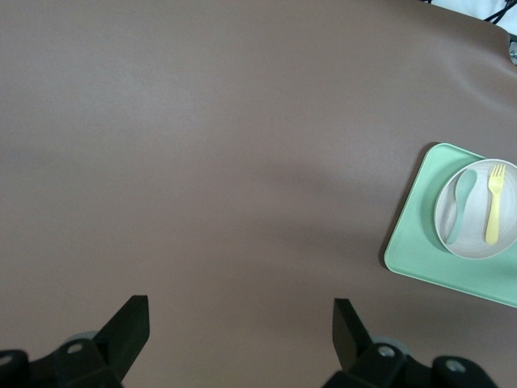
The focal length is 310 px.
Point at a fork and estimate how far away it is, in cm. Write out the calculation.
Pixel: (496, 178)
Edges: (489, 243), (497, 165)
Apparent size = √((497 - 489)² + (243 - 165)²) = 78 px
Actual size ≈ 15.5 cm
Depth = focal length · actual size / apparent size = 310 · 15.5 / 78 = 61.6 cm
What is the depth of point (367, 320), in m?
0.644
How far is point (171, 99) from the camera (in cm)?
52.4
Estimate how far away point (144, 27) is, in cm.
50.0
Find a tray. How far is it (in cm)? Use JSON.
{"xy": [415, 254], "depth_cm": 62.2}
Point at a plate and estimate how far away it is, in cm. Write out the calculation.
Pixel: (469, 246)
Edges: (475, 162), (475, 259)
Apparent size = 259 - 162 = 97 px
Actual size ≈ 19.2 cm
Depth = focal length · actual size / apparent size = 310 · 19.2 / 97 = 61.4 cm
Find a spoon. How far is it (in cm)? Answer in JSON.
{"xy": [467, 179], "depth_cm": 58.8}
